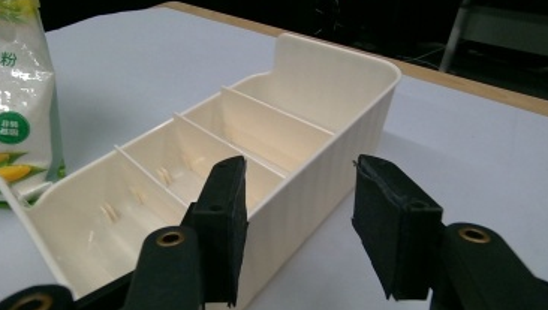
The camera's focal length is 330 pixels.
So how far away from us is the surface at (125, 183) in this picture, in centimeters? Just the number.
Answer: 24.6
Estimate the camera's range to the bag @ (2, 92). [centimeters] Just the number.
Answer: 22.9
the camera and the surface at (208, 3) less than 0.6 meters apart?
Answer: no
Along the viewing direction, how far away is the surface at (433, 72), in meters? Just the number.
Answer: 0.452
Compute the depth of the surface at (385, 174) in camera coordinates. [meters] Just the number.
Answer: 0.086
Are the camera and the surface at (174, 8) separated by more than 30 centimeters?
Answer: yes
